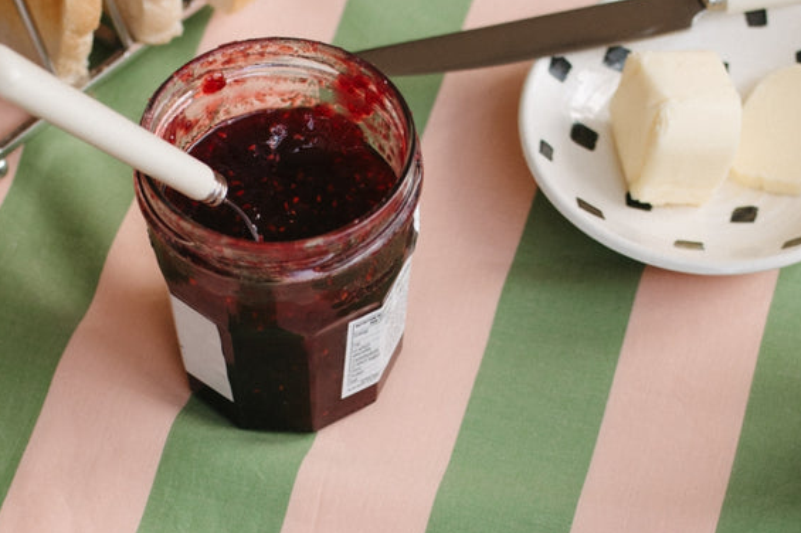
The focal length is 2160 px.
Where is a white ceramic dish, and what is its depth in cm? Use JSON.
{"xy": [730, 209], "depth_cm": 59.7}
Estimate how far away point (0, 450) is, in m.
0.574
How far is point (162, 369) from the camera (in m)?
0.586
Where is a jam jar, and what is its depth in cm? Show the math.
Position in the image: (289, 227)
Opposite edges: (279, 41), (294, 427)
Span in the image = sqrt((294 - 279)^2 + (427 - 41)^2) = 386 px
Actual span ≈ 9.7 cm
Depth = focal length * actual span / span in the image = 2160 * 9.7 / 386 = 54.3 cm
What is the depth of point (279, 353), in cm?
54.4
